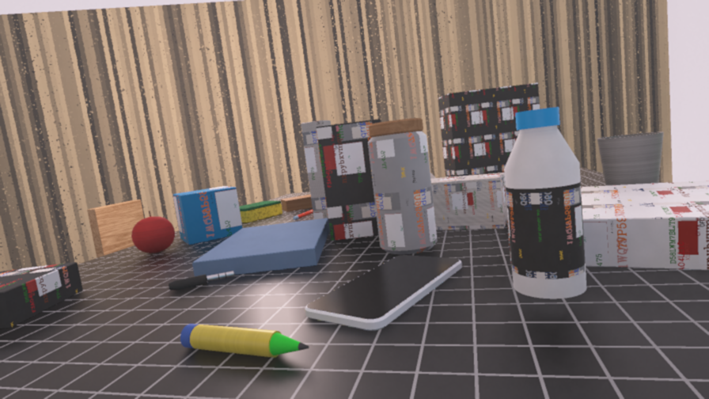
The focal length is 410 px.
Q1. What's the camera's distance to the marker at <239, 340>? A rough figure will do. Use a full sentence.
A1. The distance between the camera and the marker at <239, 340> comes out to 11 inches.

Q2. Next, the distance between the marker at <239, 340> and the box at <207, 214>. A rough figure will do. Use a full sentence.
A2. The marker at <239, 340> and the box at <207, 214> are 19 inches apart.

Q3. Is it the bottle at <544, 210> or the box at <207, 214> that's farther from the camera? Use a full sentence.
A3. Between the bottle at <544, 210> and the box at <207, 214>, the more distant from the lens is the box.

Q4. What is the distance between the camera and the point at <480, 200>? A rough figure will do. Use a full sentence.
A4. Measured from the camera, the point at <480, 200> is 21 inches away.

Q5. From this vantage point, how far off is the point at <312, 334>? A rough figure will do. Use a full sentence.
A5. Judging by eye, the point at <312, 334> is 12 inches from the camera.

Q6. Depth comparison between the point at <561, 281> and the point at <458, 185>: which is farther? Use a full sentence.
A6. Ranking the point at <561, 281> and the point at <458, 185> by depth, the farther comes out as the point at <458, 185>.

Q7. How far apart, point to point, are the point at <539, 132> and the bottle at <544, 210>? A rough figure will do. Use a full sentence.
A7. In the real scene, the point at <539, 132> and the bottle at <544, 210> are separated by 2 inches, point to point.

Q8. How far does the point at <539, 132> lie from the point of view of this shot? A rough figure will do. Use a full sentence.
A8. The range from the camera to the point at <539, 132> is 12 inches.

